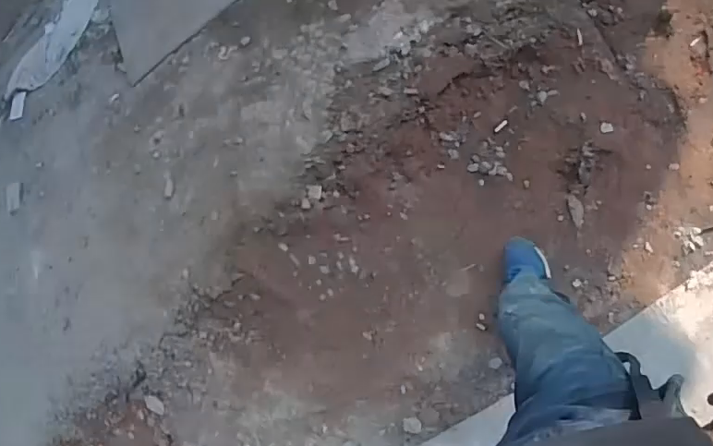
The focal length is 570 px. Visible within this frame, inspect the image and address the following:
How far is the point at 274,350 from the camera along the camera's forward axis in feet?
5.087

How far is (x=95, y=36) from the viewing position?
182.0 centimetres

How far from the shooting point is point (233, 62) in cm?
159.0

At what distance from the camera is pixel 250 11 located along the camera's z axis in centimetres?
160.7

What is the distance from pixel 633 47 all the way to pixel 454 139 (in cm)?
54.1

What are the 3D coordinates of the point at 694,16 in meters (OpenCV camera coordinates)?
(0.889, -0.562, 1.251)

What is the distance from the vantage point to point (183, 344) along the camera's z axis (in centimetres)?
163.2

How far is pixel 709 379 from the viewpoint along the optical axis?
1.037 metres

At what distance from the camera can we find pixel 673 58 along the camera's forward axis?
4.135 ft

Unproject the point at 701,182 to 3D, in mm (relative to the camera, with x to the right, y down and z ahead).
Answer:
(829, -102, 1190)

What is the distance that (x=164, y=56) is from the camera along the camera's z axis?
168.7cm

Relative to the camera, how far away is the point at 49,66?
190.4 cm

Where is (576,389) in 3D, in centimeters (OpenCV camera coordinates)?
(22.6, 17.5, 54.2)

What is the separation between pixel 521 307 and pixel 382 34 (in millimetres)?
930
